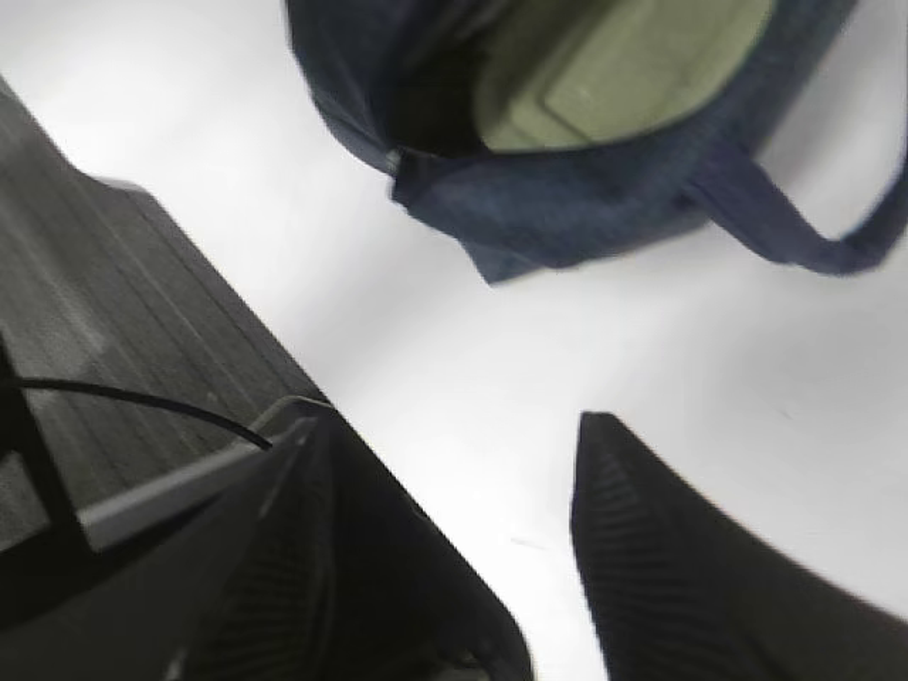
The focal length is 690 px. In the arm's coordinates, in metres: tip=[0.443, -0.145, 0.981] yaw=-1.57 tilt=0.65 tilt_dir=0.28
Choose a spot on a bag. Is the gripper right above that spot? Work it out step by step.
Bag: pixel (568, 213)
Going straight down, the gripper lands at: (534, 452)
Gap right in the picture ≈ 0.022 m
Gap up in the picture ≈ 0.060 m
Picture right, in the arm's axes = (cos(yaw), sin(yaw)) = (cos(-1.57), sin(-1.57)) = (0.001, -1.000)
Picture up, in the arm's axes = (-sin(yaw), cos(yaw)) = (1.000, 0.001)
Move = gap right * picture right + gap up * picture up = 0.022 * (0.001, -1.000) + 0.060 * (1.000, 0.001) = (0.060, -0.022) m
Goal = tip + move = (0.443, -0.145) + (0.060, -0.022) = (0.503, -0.167) m
Distance to move = sqrt(0.060^2 + (-0.022)^2) = 0.064 m
Lined up (within 0.02 m)? 0.064 >= 0.02, so no
